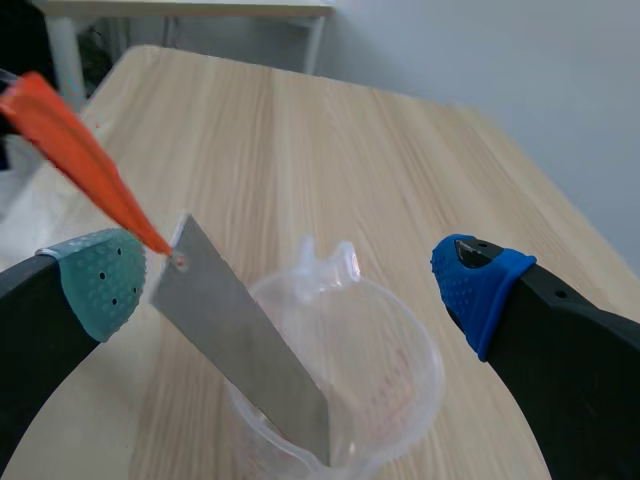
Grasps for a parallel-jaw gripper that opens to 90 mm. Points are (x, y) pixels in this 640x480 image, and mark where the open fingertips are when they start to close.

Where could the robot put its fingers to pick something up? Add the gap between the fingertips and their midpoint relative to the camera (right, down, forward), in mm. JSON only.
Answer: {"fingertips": [[393, 392], [440, 398]], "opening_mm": 30, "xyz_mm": [54, 93, 231]}

